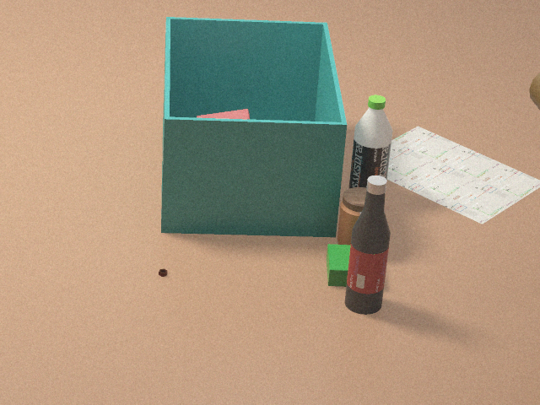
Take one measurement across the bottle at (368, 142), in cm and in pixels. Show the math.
Actual span ≈ 6.6 cm
Edge pixels: (353, 141), (391, 145)
Apparent span = √((391 - 353)² + (145 - 141)²) = 38 px
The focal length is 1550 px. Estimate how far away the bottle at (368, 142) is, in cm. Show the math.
Distance = focal length · actual span / apparent span = 1550 · 6.6 / 38 = 269.2 cm
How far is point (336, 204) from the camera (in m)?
2.636
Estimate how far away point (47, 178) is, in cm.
278.0
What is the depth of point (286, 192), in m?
2.619
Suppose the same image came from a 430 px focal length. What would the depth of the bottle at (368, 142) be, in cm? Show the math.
Distance = focal length · actual span / apparent span = 430 · 6.6 / 38 = 74.7 cm
